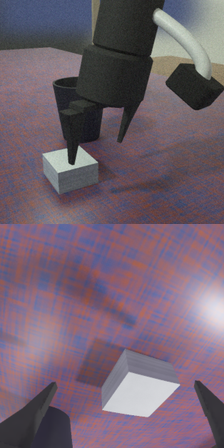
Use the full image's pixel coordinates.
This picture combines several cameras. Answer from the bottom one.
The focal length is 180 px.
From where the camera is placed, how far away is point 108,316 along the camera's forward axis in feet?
0.429

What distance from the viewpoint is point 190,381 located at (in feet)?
0.590

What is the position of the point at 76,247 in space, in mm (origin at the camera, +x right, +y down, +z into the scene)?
(-23, -55, 102)

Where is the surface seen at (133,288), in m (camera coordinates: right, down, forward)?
(0.014, -0.032, 0.119)

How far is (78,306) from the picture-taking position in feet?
0.412

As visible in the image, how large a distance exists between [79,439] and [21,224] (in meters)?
0.280

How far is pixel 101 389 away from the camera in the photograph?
6.97 inches

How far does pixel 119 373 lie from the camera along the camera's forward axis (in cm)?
14.3

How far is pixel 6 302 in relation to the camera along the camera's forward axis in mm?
120

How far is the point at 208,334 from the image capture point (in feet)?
0.472

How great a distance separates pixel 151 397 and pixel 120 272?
10.5cm

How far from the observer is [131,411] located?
0.517 feet

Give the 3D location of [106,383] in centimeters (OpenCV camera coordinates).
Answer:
(-0.6, 4.4, 16.5)

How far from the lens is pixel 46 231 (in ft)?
0.312
